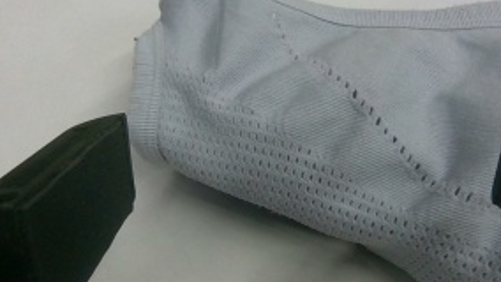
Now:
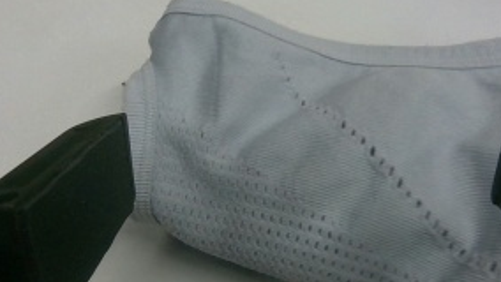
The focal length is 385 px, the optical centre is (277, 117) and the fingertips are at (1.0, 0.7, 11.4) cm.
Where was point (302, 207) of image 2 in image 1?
[290, 141]
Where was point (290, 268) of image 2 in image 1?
[279, 196]
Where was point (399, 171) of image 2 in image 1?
[378, 112]
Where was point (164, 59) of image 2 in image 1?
[172, 17]
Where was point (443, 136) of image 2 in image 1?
[422, 86]
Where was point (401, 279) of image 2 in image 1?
[377, 205]
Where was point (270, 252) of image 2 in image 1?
[261, 182]
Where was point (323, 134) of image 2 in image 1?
[312, 80]
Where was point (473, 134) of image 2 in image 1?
[450, 85]
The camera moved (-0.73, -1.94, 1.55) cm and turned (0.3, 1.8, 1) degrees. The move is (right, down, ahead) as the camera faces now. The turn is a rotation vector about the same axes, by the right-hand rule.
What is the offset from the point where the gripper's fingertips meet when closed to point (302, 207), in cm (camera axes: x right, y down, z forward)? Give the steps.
Match in image 1: (290, 141)
Lens distortion: small
Corrected for the turn = (290, 141) rotated by (-0.3, -1.8, -1) degrees = (278, 143)
Disparity in y = 143 - 207 = -64 px
Pixels from centre = 143 - 117 = 26 px
Depth = (focal length * move down - pixels from centre * move ahead) / disparity = (385 * (-1.94) - 26 * 1.55) / (-64) = (-746.9 - 40.3) / (-64) = -787.2 / (-64) = 12.3 cm
Right of the camera = (x - centre x) * depth / focal length = (302 - 277) * 12.3 / 385 = 0.8 cm
Down from the camera = (y - centre y) * depth / focal length = (207 - 117) * 12.3 / 385 = 2.9 cm
Offset = (right, down, depth) - fingertips = (0.8, 2.9, 12.3) - (1.0, 0.7, 11.4) = (-0.2, 2.2, 0.9) cm
Would the fingertips close on that exact spot? no
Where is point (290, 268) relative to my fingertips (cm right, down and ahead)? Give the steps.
Match in image 1: (279, 196)
Lens distortion: small
Corrected for the turn = (279, 196) rotated by (-0.3, -1.8, -1) degrees = (268, 198)
Disparity in y = 198 - 268 = -70 px
Pixels from centre = 198 - 117 = 81 px
Depth = (focal length * move down - pixels from centre * move ahead) / disparity = (385 * (-1.94) - 81 * 1.55) / (-70) = (-746.9 - 125.55) / (-70) = -872.45 / (-70) = 12.5 cm
Right of the camera = (x - centre x) * depth / focal length = (290 - 277) * 12.5 / 385 = 0.4 cm
Down from the camera = (y - centre y) * depth / focal length = (268 - 117) * 12.5 / 385 = 4.9 cm
Offset = (right, down, depth) - fingertips = (0.4, 4.9, 12.5) - (1.0, 0.7, 11.4) = (-0.6, 4.2, 1.1) cm
Would the fingertips close on that exact spot? no
